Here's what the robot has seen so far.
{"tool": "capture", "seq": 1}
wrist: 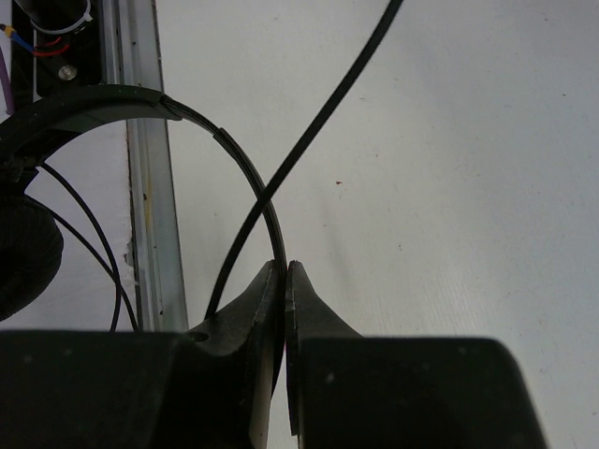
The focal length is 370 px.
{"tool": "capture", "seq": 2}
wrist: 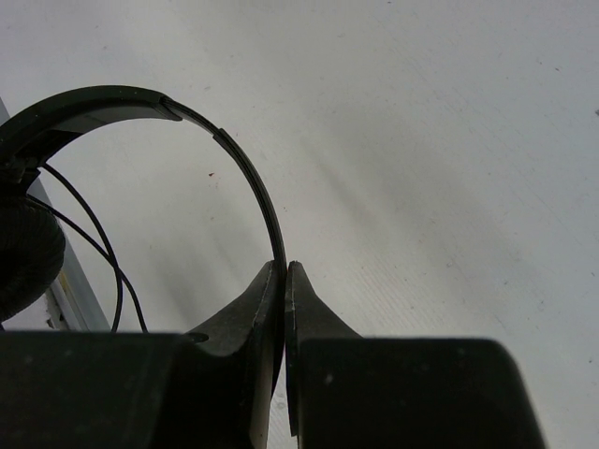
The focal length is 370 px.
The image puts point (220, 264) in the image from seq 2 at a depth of 340 millimeters.
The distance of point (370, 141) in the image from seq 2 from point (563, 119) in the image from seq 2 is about 176 millimeters.
